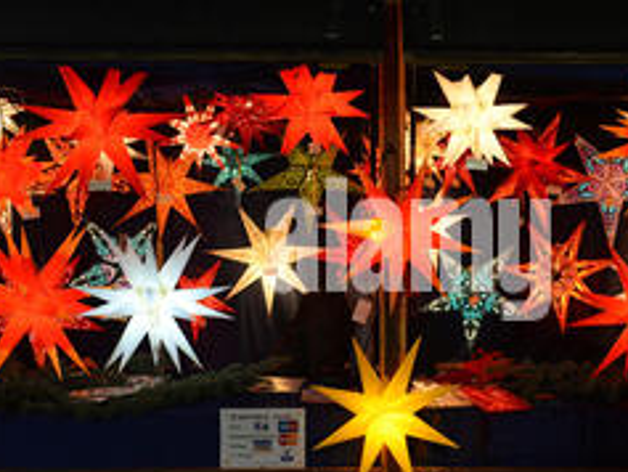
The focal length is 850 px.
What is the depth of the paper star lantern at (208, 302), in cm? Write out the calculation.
Edge pixels: (182, 277), (199, 339)
Actual size ≈ 26.8 cm
Apparent size = √((199 − 182)² + (339 − 277)²) = 64 px
Distance from the camera = focal length × actual size / apparent size = 850 × 26.8 / 64 = 355.9 cm
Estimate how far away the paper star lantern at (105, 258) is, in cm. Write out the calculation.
Edge pixels: (73, 284), (155, 225)
Actual size ≈ 44.2 cm
Apparent size = √((155 − 73)² + (284 − 225)²) = 101 px
Distance from the camera = focal length × actual size / apparent size = 850 × 44.2 / 101 = 372.0 cm
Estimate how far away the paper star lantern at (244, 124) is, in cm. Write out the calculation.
Edge pixels: (214, 95), (250, 148)
Actual size ≈ 26.5 cm
Apparent size = √((250 − 214)² + (148 − 95)²) = 64 px
Distance from the camera = focal length × actual size / apparent size = 850 × 26.5 / 64 = 352.0 cm
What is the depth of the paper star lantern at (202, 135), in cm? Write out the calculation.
Edge pixels: (189, 98), (189, 163)
Actual size ≈ 27.7 cm
Apparent size = 163 − 98 = 65 px
Distance from the camera = focal length × actual size / apparent size = 850 × 27.7 / 65 = 362.2 cm
